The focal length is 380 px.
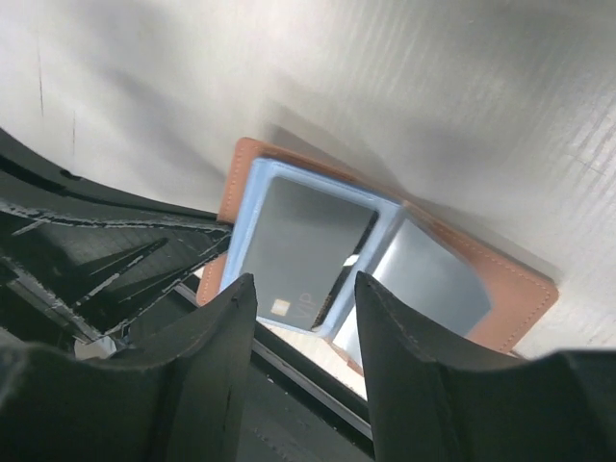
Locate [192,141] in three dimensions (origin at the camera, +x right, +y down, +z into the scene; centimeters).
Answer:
(-7.0, -5.8, 22.7)

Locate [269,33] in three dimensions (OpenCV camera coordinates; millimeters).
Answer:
(-19, -101, 184)

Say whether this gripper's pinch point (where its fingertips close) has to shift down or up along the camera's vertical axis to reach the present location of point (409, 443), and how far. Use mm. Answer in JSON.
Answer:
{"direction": "down", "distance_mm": 23}

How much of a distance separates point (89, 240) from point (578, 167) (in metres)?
0.21

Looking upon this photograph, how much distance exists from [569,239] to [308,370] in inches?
6.70

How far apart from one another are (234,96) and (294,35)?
0.05 metres

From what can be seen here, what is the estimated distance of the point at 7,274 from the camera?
13.8cm

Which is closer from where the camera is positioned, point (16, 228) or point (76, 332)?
point (16, 228)

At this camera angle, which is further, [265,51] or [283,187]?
[265,51]

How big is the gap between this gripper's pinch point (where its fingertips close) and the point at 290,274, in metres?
0.04

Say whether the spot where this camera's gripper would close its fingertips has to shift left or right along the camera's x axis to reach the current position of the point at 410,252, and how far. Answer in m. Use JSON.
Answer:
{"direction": "right", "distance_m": 0.050}

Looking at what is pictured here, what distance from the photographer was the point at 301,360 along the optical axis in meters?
0.25

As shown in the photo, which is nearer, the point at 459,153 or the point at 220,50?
the point at 459,153

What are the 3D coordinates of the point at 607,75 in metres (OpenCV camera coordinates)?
(0.111, -0.060, 0.135)

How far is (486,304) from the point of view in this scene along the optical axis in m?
0.16

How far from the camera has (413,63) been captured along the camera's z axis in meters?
0.16

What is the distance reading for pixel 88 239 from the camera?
0.16 m

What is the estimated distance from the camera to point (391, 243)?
0.586ft

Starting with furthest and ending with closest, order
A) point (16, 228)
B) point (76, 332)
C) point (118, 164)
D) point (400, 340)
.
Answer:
point (118, 164) > point (76, 332) > point (16, 228) > point (400, 340)

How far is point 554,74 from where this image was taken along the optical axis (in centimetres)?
14.2

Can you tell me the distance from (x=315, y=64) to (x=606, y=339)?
0.18 metres

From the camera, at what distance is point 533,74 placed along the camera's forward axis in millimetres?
145

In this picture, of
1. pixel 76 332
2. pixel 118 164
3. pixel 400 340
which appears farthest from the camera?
pixel 118 164

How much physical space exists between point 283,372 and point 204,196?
13.2 cm

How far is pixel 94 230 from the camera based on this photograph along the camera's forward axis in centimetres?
16.1

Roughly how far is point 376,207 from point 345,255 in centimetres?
2.9

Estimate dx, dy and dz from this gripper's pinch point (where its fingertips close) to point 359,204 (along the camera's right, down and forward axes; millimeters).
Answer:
(25, -32, 19)
